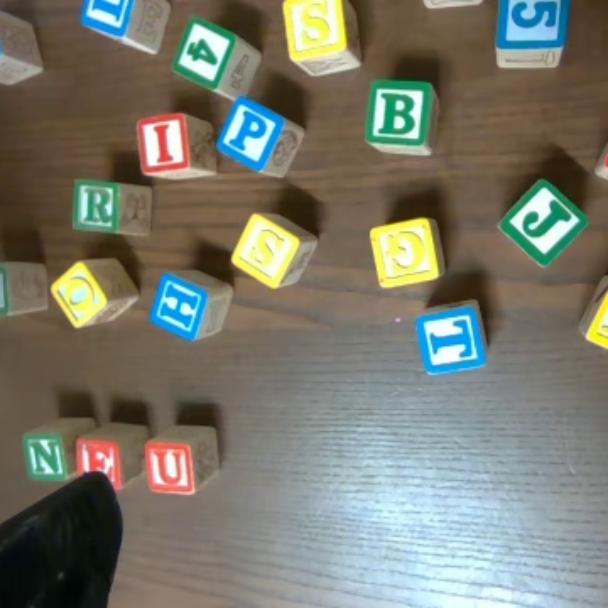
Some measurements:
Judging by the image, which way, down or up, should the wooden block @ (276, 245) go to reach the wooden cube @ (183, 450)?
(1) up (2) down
(2)
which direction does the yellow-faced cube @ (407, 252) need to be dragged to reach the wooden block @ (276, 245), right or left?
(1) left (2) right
(1)
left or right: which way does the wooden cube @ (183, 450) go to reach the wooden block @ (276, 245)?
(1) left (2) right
(2)
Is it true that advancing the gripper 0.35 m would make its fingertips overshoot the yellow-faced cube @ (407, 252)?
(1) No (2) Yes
(2)
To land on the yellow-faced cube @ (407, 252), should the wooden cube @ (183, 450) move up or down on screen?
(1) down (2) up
(2)
